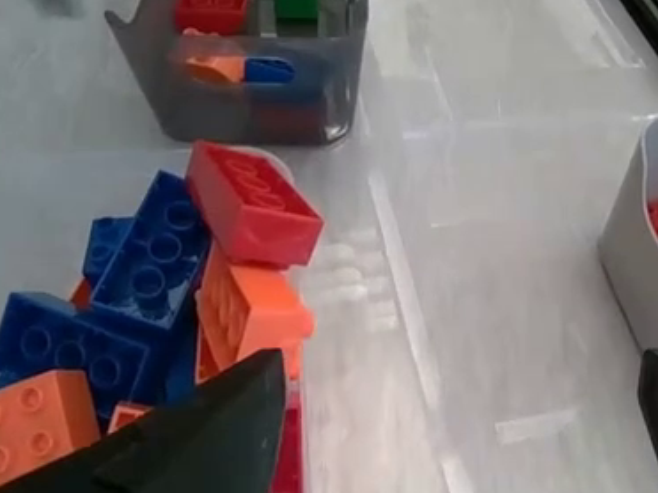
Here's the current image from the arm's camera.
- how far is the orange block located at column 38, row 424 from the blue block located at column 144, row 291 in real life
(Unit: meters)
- ~0.060 m.
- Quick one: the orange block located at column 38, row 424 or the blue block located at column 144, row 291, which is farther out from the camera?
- The blue block.
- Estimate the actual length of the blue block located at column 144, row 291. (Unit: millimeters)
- ~56 mm.
